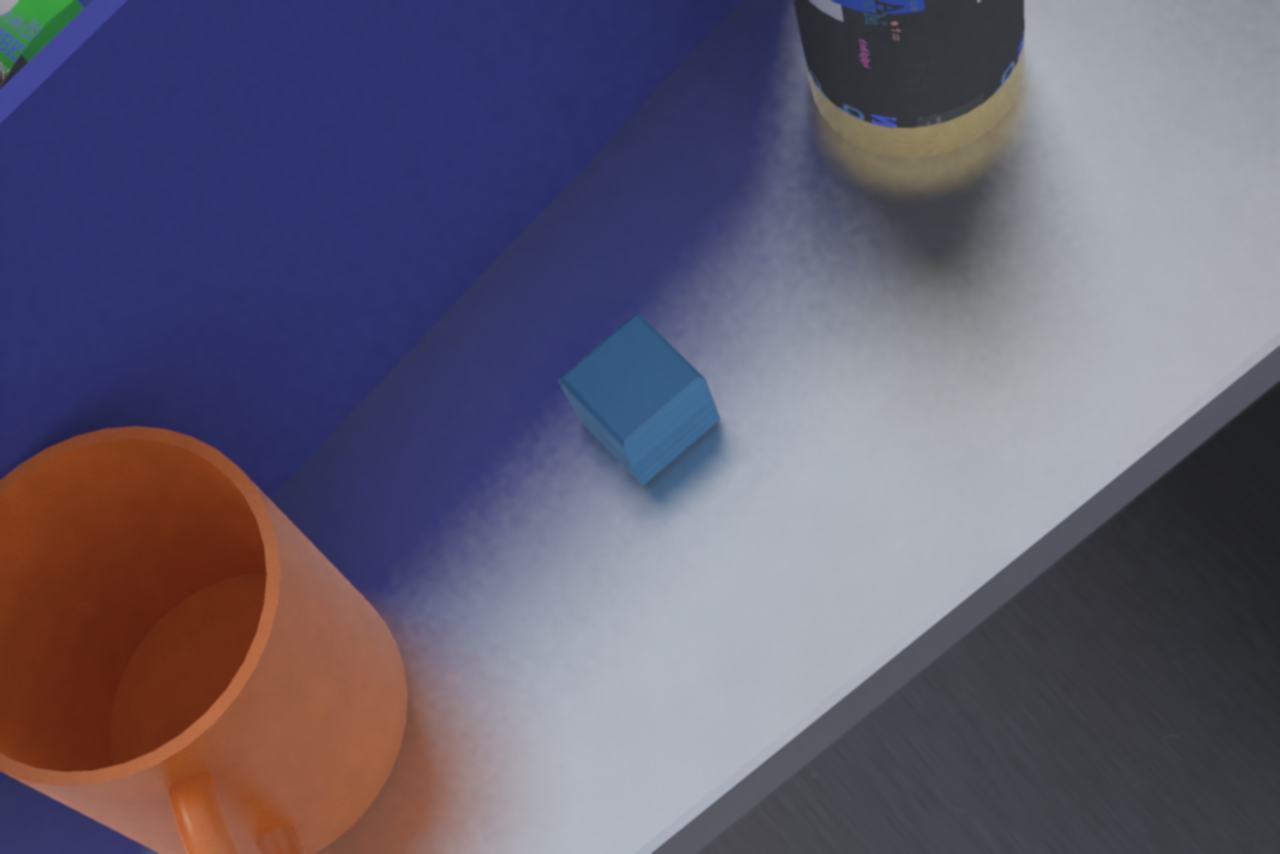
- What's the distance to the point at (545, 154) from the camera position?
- 53.4 centimeters
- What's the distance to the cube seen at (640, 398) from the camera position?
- 48.9 centimeters
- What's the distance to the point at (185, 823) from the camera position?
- 40.9 centimeters
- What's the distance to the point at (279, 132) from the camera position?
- 44.4 centimeters
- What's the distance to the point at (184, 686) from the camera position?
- 50.6 centimeters
